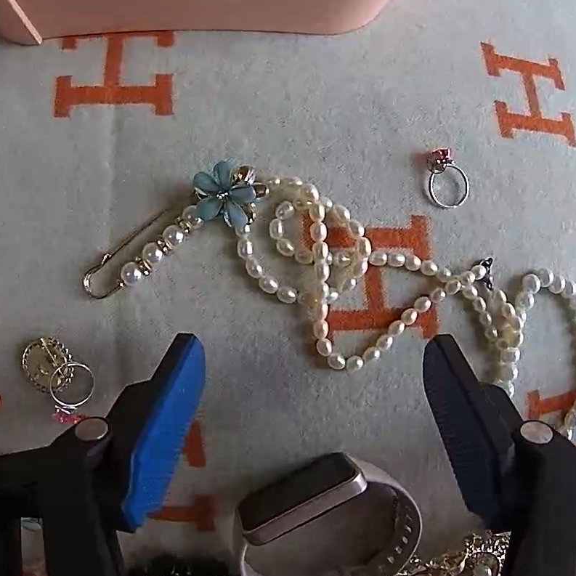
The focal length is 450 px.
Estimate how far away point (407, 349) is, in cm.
15.3
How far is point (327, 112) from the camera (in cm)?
15.7
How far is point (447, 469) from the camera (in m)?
0.151
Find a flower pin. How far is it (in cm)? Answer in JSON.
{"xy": [228, 192], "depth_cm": 14.1}
